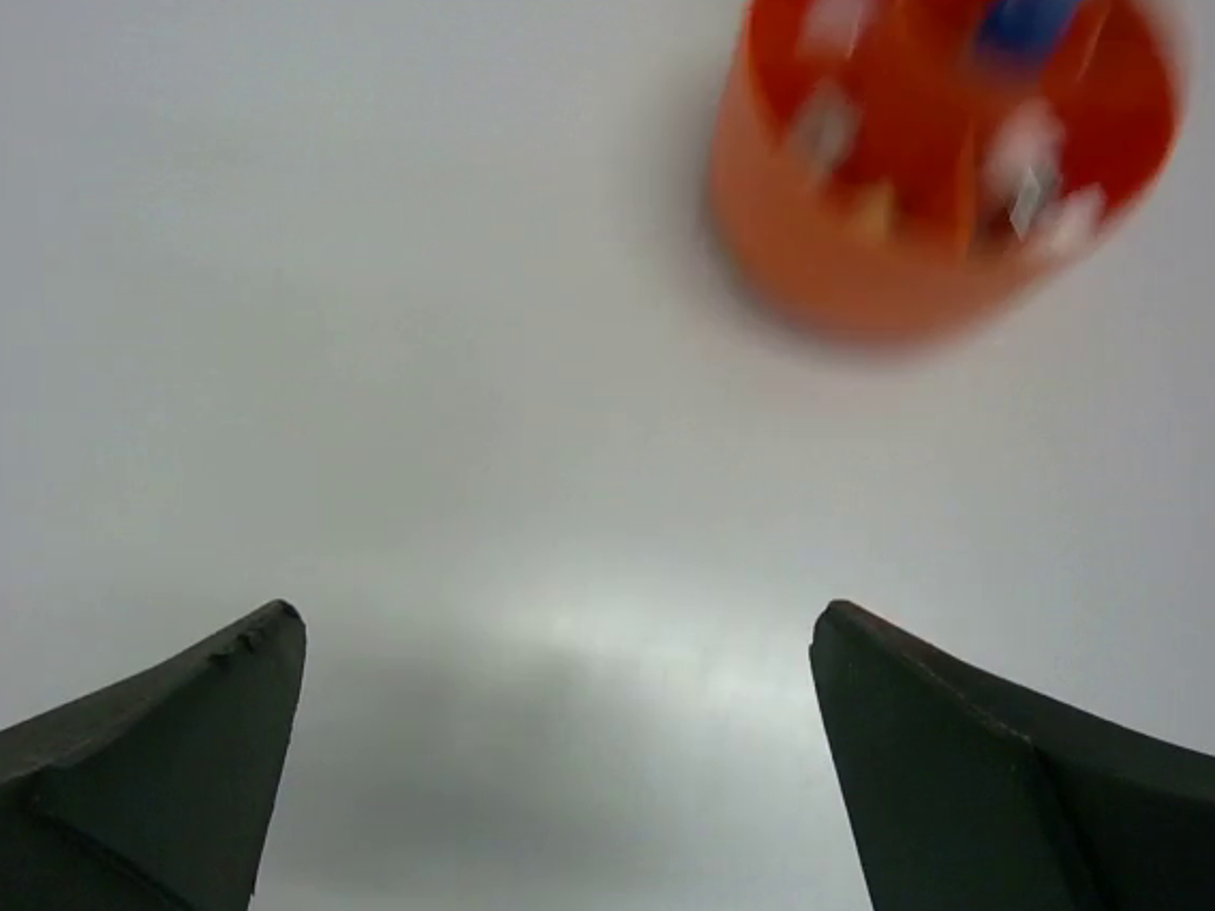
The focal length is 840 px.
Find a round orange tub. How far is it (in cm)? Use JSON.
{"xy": [931, 105], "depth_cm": 27.0}
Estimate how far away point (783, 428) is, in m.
0.349
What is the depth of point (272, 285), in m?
0.357
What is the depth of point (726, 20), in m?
0.396
